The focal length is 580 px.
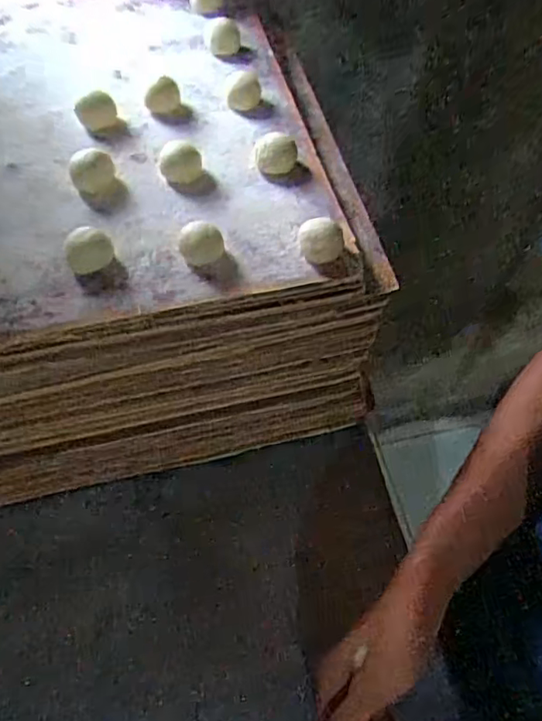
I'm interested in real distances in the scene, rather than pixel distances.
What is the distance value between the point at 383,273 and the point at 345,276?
1.63 inches

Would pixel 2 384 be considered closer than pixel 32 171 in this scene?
Yes

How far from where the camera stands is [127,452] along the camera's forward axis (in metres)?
0.526

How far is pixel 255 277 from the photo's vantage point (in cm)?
41.6

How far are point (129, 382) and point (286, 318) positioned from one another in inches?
5.23

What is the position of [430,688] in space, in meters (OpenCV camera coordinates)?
(0.121, 0.248, 0.414)

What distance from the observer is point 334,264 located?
16.75 inches

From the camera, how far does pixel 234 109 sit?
0.534 meters

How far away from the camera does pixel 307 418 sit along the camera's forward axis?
1.838 ft

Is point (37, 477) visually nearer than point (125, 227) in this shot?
No

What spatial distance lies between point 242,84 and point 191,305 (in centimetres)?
25.0

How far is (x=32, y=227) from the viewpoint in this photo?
45.0cm

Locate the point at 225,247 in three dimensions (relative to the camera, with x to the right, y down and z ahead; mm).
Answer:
(-33, -81, 429)

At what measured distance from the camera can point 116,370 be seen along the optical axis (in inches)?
17.26

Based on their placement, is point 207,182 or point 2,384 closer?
point 2,384

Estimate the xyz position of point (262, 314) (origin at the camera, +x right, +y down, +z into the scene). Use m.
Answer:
(-0.006, -0.033, 0.428)

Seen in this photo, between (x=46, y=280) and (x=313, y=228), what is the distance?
0.194 metres

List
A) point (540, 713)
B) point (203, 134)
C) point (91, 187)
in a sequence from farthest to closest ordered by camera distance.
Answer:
point (203, 134), point (91, 187), point (540, 713)

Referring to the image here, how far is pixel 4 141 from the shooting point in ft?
1.689

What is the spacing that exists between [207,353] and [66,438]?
0.153 m

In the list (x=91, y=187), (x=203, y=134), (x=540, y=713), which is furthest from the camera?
(x=203, y=134)

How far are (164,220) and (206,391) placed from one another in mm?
141

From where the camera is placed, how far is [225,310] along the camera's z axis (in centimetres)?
41.3
